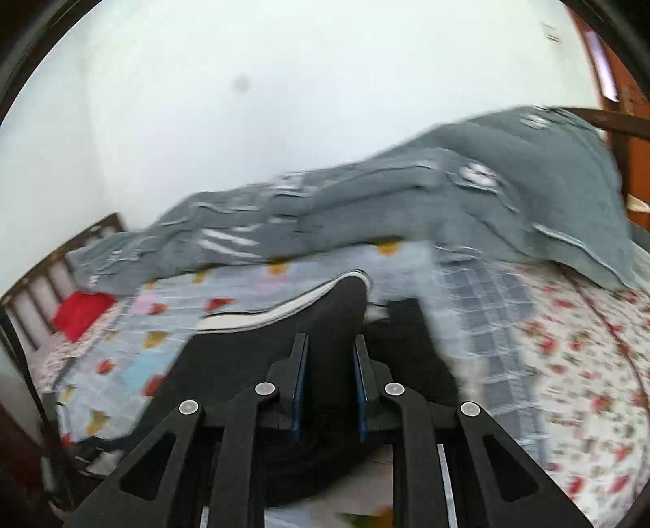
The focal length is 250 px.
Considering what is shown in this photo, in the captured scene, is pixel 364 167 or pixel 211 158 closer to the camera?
pixel 364 167

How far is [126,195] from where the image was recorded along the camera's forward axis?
3.077 feet

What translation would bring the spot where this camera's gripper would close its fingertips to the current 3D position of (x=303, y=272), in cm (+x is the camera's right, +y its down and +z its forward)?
(-5.5, -4.5, 39.0)

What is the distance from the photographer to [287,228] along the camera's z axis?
19.98 inches

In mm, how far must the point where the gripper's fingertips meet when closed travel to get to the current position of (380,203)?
370

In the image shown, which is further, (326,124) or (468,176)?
(326,124)

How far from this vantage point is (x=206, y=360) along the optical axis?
0.28 m

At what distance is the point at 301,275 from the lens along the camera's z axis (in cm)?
51.6

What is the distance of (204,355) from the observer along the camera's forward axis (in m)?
0.29

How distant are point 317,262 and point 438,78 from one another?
0.69 metres

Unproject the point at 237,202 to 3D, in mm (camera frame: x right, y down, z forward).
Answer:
(-242, -194, 605)

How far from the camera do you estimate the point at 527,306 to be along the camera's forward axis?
263mm

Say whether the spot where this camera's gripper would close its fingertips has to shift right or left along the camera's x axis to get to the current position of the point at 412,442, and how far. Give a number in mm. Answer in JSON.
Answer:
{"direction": "right", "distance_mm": 20}

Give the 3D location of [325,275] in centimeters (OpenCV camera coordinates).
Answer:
(-0.8, -0.2, 49.4)

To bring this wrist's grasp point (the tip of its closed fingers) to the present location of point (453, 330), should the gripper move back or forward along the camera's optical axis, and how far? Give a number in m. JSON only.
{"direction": "forward", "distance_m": 0.152}

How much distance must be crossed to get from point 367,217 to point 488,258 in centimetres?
23.9

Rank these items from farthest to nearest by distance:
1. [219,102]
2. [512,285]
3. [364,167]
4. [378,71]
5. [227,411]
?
[219,102] → [378,71] → [364,167] → [512,285] → [227,411]

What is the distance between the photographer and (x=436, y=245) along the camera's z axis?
43.7cm

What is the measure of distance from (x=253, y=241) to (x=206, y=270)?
0.670 feet

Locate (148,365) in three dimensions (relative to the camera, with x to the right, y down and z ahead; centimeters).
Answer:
(-34.6, 17.0, 36.5)

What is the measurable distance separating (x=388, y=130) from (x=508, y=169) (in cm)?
42.8

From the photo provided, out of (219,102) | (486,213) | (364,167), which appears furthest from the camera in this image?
(219,102)

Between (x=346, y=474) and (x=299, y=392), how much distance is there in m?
0.15

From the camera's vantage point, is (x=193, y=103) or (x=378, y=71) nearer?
(x=378, y=71)

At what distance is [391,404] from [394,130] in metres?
0.79

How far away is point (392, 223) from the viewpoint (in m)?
0.45

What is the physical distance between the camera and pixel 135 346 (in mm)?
429
